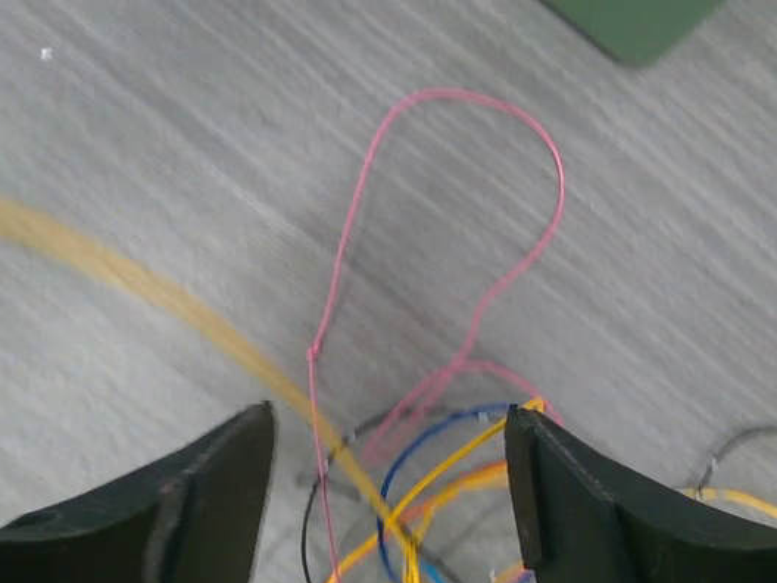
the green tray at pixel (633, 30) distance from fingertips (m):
0.162
